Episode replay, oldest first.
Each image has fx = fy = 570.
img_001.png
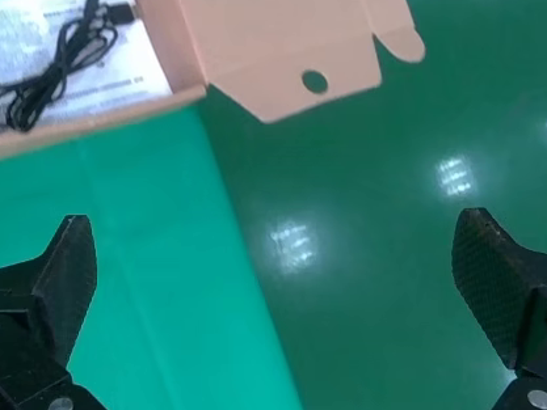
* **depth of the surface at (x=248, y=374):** 460 mm
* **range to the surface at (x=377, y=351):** 532 mm
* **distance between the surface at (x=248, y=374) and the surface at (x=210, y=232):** 118 mm
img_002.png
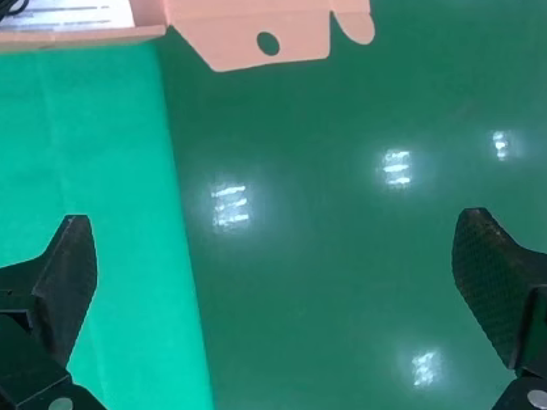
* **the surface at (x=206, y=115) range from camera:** 516 mm
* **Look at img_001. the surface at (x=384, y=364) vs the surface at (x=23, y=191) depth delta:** 154 mm
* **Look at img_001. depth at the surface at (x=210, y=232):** 460 mm
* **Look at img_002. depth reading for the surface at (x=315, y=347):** 614 mm
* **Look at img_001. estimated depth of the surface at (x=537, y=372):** 89 mm
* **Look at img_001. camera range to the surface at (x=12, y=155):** 380 mm
